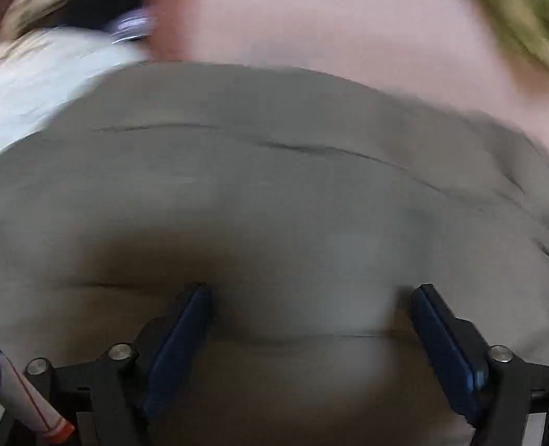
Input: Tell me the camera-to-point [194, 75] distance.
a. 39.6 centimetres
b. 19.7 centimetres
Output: b.
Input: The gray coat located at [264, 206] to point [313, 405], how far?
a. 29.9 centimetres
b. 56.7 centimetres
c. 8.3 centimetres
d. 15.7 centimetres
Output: c.
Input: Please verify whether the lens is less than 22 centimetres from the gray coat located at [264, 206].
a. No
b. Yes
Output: b.
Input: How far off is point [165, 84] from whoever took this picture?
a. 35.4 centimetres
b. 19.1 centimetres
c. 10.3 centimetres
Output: b.
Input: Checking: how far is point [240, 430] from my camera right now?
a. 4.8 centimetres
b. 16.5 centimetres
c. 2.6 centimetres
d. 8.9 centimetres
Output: d.
